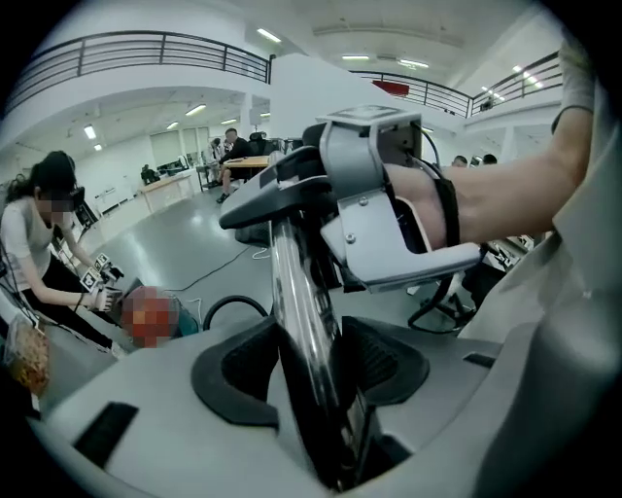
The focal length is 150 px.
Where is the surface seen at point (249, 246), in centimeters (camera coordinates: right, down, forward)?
(-64.1, 0.7, 146.9)

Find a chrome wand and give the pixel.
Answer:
(296, 273)

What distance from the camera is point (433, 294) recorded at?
109.2cm

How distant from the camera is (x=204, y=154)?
123.25 inches

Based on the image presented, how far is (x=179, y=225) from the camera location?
175.9 centimetres

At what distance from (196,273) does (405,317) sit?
5.830ft

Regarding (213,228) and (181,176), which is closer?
(213,228)

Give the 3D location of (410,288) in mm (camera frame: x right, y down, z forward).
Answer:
(840, 359, 1078)

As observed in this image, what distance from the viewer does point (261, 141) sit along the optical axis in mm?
2319

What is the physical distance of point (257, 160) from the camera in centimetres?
144.4

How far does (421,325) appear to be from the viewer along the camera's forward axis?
87.5cm

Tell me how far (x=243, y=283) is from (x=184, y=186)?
3274mm

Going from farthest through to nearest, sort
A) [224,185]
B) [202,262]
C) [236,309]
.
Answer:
[224,185], [202,262], [236,309]

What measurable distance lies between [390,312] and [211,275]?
1487mm

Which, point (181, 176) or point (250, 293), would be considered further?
point (181, 176)

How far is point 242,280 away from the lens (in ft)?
3.699

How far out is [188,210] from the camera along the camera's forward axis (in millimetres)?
2153

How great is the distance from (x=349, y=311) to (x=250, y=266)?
903mm
